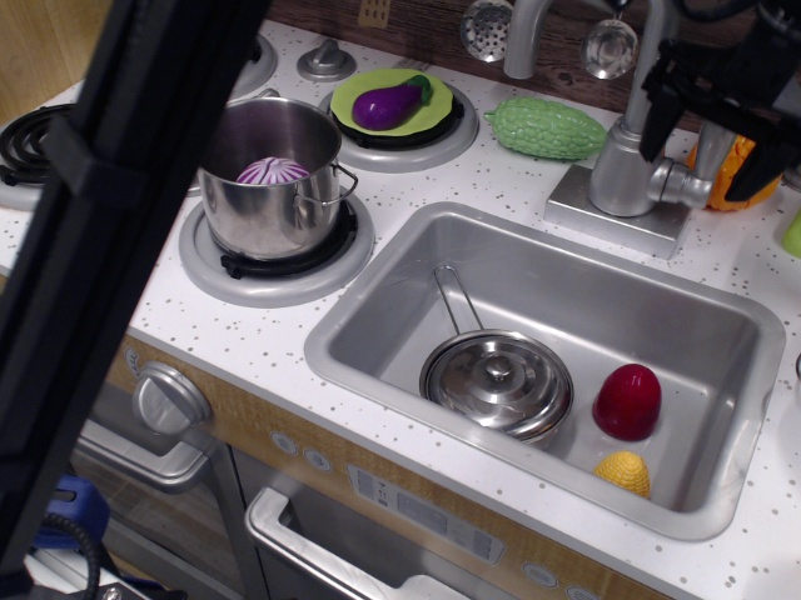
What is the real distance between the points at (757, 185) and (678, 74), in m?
0.078
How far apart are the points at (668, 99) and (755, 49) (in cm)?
5.2
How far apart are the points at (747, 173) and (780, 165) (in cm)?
2.5
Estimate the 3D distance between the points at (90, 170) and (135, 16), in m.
0.031
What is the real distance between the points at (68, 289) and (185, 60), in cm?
5.3
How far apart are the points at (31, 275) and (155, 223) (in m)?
0.029
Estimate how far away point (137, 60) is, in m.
0.146
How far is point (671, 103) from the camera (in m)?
0.423
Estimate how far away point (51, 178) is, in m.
0.162
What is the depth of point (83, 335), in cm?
16.8
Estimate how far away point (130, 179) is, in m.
0.154
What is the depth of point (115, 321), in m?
0.171
